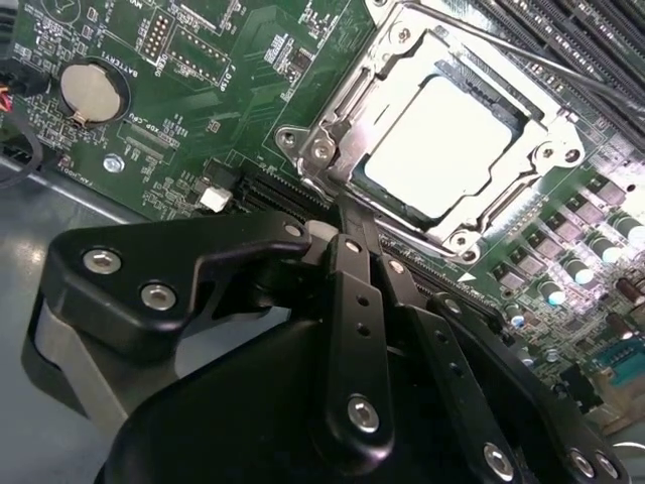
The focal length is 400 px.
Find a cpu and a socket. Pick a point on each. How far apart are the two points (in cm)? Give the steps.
Cpu: pixel (448, 141), depth ≈ 14.4 cm
Socket: pixel (433, 125), depth ≈ 14.1 cm
Offset in the image plane ≈ 0.8 cm
Depth offset = 14.4 − 14.1 = 0.3 cm
Distance = √(offset in the image plane² + depth offset²) = √(0.8² + 0.3²) = 0.9 cm
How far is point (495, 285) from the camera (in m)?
0.189
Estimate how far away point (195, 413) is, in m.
0.059
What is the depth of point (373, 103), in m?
0.139
